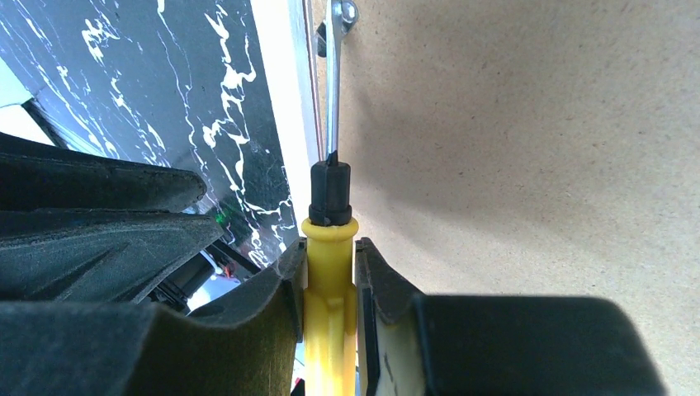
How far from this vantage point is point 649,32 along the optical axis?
0.230 feet

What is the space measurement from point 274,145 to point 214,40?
0.059 meters

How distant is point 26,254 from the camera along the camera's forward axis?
0.360ft

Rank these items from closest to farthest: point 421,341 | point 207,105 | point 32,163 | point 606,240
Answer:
point 421,341, point 606,240, point 32,163, point 207,105

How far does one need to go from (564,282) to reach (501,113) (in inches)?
2.79

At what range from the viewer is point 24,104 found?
475 mm

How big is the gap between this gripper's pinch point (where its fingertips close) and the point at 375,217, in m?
0.030

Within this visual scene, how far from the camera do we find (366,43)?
0.108 m

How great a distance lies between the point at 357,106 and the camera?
0.420 feet

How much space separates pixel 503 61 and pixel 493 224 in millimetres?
61

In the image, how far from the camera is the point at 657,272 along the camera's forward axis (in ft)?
0.342

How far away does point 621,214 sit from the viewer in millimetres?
99

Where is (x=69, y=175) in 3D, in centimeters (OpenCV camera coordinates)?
(-10.7, -1.0, 13.5)

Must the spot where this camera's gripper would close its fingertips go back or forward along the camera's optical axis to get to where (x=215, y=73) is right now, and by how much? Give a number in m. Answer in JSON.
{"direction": "forward", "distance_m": 0.036}

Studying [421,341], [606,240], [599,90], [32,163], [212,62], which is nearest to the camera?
[421,341]

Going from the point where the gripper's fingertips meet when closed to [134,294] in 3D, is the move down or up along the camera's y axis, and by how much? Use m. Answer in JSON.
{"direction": "down", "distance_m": 0.019}

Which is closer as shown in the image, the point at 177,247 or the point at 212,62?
the point at 177,247

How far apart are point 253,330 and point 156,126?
0.272 m

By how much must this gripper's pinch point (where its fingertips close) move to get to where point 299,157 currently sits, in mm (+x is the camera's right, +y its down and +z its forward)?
(-14, -37, 6)

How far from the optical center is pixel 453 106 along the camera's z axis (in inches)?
4.18

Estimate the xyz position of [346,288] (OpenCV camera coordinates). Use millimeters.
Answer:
(-1, 29, 120)

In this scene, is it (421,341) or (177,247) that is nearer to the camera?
(421,341)

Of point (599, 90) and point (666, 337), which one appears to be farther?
point (666, 337)

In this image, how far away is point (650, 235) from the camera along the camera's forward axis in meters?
0.098

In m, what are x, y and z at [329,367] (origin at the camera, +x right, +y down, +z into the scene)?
(-0.007, 0.057, 0.123)

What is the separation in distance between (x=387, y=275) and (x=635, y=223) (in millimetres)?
70

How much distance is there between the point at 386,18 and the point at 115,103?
0.289 metres
